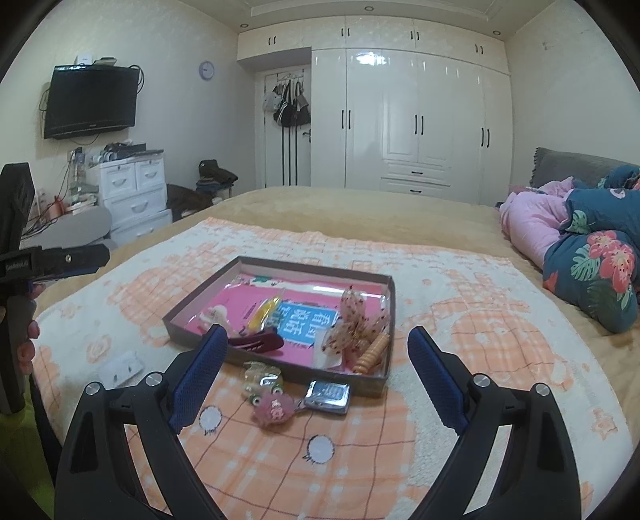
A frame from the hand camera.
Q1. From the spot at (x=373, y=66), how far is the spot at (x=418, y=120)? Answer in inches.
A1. About 31.0 inches, straight-line.

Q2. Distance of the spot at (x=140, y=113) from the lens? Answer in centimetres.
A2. It's roughly 129.7 centimetres from the lens.

